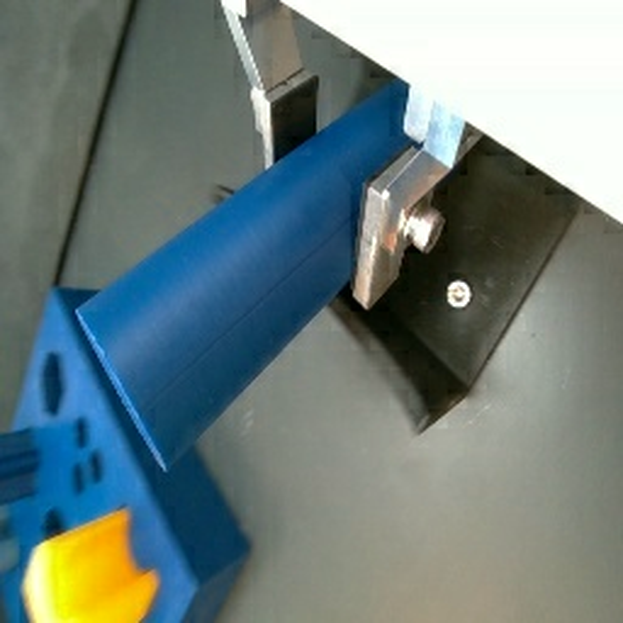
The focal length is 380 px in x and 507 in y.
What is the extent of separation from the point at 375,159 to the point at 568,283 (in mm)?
98

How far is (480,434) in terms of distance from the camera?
0.597 ft

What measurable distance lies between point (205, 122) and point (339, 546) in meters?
0.24

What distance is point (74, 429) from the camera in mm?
293

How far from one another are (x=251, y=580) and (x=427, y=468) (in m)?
0.14

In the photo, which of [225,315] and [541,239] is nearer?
[225,315]

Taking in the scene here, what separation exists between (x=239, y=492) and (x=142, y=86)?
0.28m

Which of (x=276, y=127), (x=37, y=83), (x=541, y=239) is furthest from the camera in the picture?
(x=37, y=83)

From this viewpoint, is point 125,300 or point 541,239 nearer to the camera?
point 125,300

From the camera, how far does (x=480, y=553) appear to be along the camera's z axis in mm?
180

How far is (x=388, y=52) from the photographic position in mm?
81

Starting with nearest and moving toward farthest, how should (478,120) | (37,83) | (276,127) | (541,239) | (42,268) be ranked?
(478,120) < (276,127) < (541,239) < (37,83) < (42,268)

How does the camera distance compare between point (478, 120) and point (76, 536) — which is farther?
point (76, 536)

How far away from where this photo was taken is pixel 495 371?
179 mm

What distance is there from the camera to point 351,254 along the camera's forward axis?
13.2cm

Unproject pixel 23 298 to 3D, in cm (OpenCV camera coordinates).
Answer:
(-30.4, -1.3, 40.8)

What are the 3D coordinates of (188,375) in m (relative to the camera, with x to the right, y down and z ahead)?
(-0.029, 0.012, 0.097)

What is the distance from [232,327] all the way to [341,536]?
156 millimetres

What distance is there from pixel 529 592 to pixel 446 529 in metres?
0.04

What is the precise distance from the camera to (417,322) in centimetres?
19.2

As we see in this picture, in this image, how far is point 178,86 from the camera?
311 millimetres

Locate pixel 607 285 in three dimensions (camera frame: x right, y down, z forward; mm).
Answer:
(126, -9, 156)

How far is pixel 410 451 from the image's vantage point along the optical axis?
20.0 centimetres
